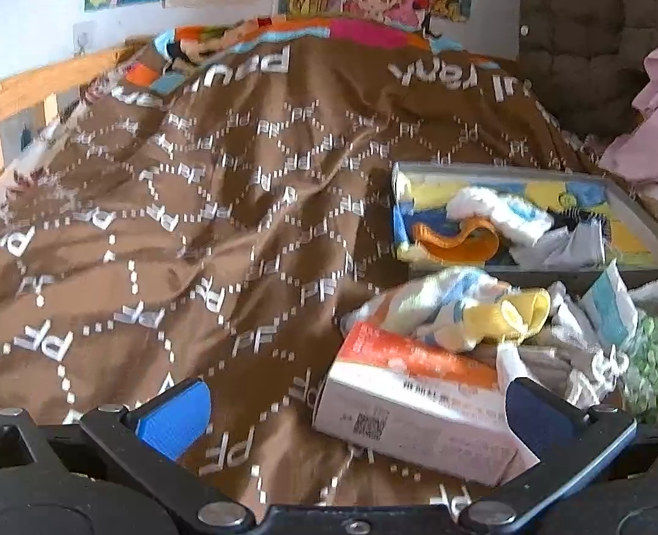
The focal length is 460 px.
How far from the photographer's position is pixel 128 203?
40.6cm

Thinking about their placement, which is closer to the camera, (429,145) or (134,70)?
(429,145)

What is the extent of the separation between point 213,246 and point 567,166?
22.83 inches

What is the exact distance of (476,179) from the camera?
0.646 m

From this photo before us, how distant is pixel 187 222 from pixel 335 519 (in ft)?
1.410

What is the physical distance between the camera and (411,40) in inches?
32.36

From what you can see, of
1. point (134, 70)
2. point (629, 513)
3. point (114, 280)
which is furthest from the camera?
point (134, 70)

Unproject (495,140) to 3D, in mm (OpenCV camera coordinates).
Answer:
(269, -207, 694)

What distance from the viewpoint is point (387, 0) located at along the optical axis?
1.087 m

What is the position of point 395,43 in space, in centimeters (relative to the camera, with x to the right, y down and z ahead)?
(12.4, -43.1, 80.5)

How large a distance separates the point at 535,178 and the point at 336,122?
315 millimetres

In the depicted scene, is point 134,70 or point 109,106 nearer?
point 109,106

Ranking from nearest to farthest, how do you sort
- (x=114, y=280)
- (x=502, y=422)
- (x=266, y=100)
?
(x=502, y=422) < (x=114, y=280) < (x=266, y=100)

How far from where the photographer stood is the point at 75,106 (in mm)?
687

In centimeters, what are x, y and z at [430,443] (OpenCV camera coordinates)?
(6.1, 10.8, 26.1)

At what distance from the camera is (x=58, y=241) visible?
1.049 ft

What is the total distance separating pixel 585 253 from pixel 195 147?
0.501m

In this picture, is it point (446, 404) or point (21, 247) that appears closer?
point (446, 404)

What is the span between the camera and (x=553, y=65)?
844 millimetres

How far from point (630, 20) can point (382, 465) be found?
36.41 inches

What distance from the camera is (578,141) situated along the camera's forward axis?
0.821 m

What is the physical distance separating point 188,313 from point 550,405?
28.0cm

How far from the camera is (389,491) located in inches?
9.61
